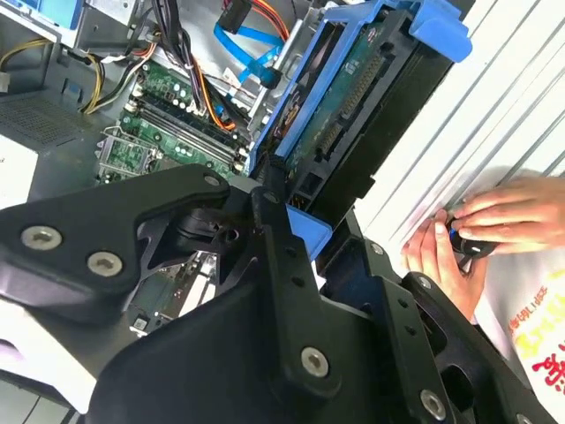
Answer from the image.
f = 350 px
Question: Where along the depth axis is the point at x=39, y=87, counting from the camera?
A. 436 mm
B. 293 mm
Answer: A

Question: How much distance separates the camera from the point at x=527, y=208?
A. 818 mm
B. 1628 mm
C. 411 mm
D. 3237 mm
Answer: C

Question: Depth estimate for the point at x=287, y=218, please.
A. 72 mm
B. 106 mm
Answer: B

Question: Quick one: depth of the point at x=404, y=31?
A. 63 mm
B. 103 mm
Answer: B

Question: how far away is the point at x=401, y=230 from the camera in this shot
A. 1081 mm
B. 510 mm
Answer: B

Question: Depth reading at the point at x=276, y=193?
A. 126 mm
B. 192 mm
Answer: A

